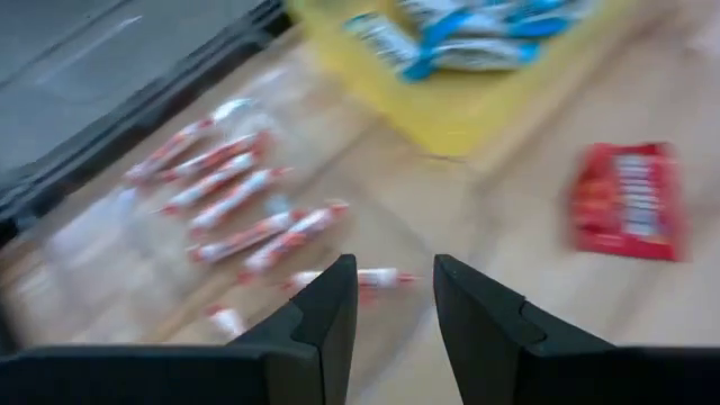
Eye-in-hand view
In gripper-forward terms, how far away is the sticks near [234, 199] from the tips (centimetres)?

about 15.4 centimeters

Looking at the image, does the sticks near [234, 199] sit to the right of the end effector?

no

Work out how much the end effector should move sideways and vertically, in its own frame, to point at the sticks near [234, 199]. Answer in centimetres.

left by 10.4 centimeters / down by 3.1 centimeters

